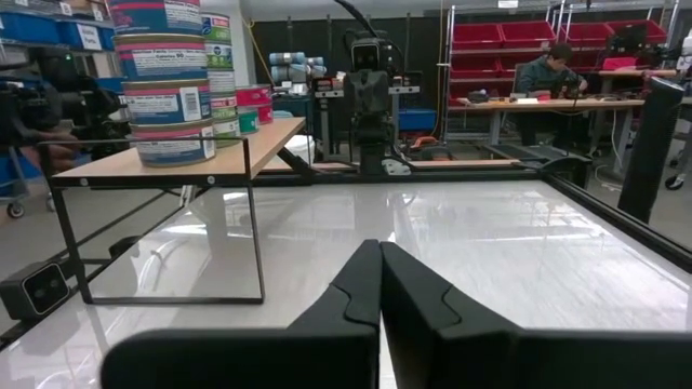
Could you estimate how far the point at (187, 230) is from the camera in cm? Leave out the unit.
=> 56.4
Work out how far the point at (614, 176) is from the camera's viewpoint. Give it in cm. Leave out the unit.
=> 330.5
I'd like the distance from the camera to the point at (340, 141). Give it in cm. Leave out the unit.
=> 334.4
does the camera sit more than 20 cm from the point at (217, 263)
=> Yes.
